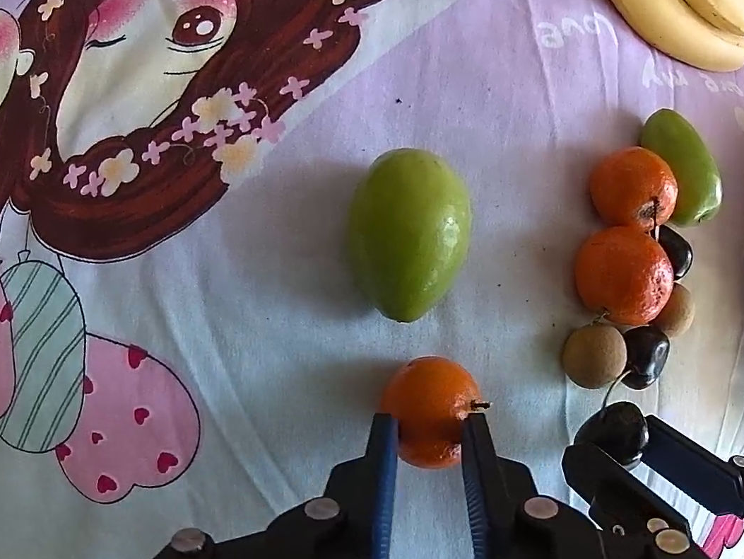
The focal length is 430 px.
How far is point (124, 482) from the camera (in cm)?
12.4
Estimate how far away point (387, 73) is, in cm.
14.7
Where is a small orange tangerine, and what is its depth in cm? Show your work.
Position in the image: (433, 407)
Endpoints: (408, 463), (446, 358)
Size in the image = √((446 - 408)² + (463 - 358)²) = 112 px
True size ≈ 3.6 cm
Depth = focal length · true size / size in the image = 430 · 3.6 / 112 = 13.8 cm
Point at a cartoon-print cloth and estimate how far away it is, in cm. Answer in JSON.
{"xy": [143, 41], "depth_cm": 11.9}
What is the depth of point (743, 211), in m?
0.20
